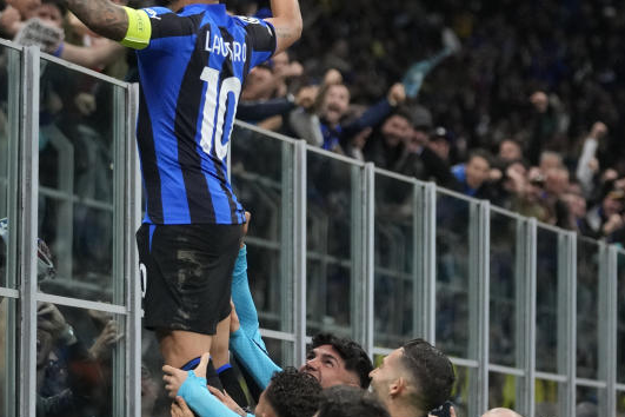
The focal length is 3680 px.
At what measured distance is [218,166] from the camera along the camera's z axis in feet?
39.7

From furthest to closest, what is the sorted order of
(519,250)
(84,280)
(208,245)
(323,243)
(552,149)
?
(552,149), (519,250), (323,243), (84,280), (208,245)

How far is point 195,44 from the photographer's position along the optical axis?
467 inches

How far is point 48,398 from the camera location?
13488 millimetres

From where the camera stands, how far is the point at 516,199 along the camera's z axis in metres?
26.3

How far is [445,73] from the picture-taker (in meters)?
50.0

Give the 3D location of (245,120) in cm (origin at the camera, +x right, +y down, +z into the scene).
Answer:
(-34, -45, 1871)

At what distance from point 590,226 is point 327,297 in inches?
445

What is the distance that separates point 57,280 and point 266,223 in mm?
3732

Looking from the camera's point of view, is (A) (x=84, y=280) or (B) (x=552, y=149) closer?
(A) (x=84, y=280)

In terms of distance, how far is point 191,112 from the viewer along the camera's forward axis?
11.9 m

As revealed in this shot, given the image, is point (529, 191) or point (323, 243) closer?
point (323, 243)

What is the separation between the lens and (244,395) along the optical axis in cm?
1284

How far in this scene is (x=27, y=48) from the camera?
13.3 meters

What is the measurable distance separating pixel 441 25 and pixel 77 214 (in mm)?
39513

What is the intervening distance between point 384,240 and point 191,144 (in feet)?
27.6

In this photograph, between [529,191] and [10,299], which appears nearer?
[10,299]

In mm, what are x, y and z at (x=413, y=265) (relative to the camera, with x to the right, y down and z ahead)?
(580, 327, 21102)

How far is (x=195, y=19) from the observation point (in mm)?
11916

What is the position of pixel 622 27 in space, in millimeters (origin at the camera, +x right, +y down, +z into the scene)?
(4880, -2849, 58042)

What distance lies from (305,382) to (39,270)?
3516mm

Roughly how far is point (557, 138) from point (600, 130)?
5.67 meters

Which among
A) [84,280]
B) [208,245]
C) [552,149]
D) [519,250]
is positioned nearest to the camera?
[208,245]
